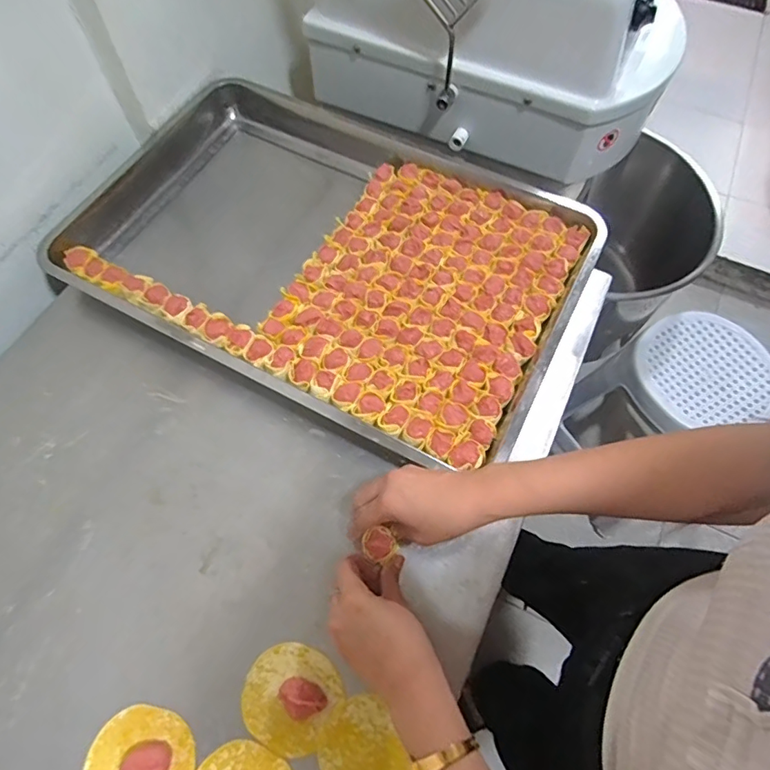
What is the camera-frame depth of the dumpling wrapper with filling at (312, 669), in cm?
42.6
